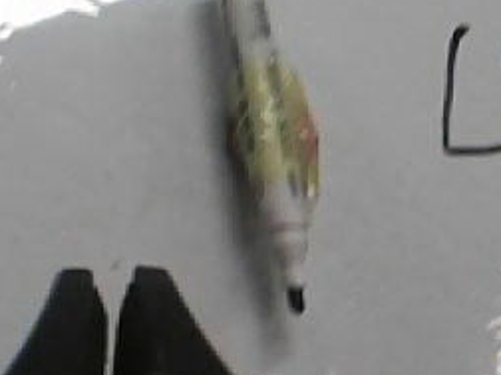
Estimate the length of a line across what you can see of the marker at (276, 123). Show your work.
True size ≈ 2.6 cm
Endpoints: (233, 138), (311, 112)
Size in pixels = √((311 - 233)² + (138 - 112)²) = 82 px
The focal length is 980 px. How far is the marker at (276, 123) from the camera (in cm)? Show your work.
Distance = focal length · true size / size in pixels = 980 · 2.6 / 82 = 31.1 cm
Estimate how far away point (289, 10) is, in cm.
34.2
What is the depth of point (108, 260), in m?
0.30
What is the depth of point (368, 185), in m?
0.32
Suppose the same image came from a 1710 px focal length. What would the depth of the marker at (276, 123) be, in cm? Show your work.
Distance = focal length · true size / size in pixels = 1710 · 2.6 / 82 = 54.2 cm
